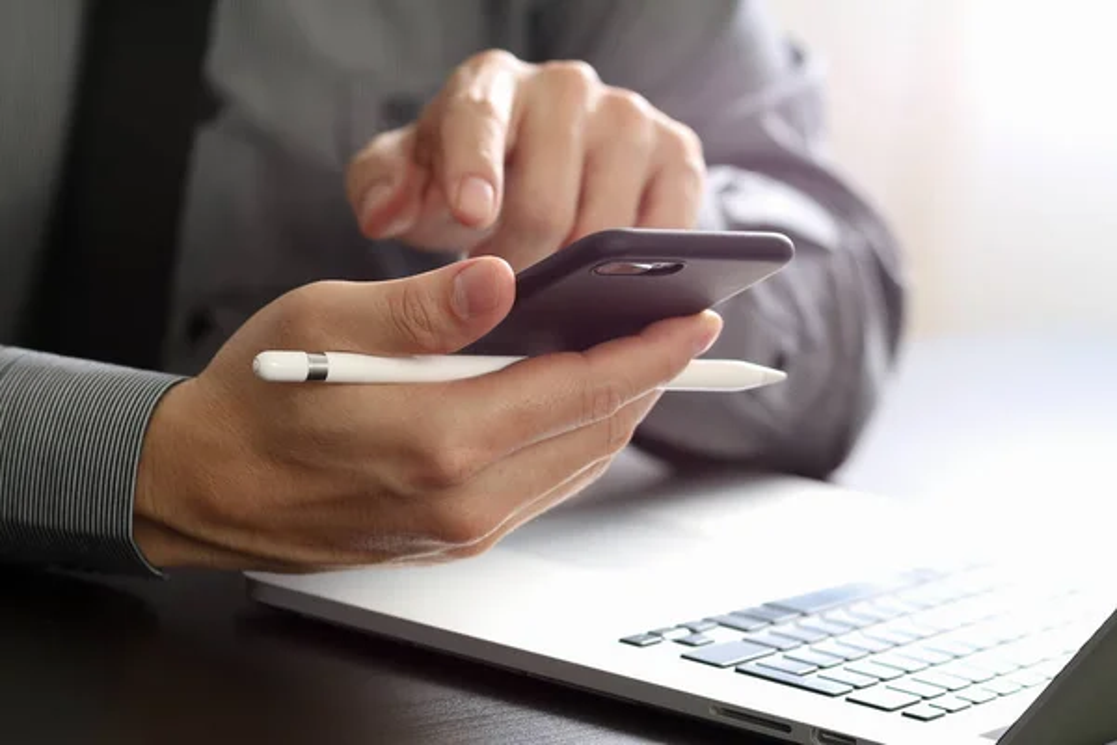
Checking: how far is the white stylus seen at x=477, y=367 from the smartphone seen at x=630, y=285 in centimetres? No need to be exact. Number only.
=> 6
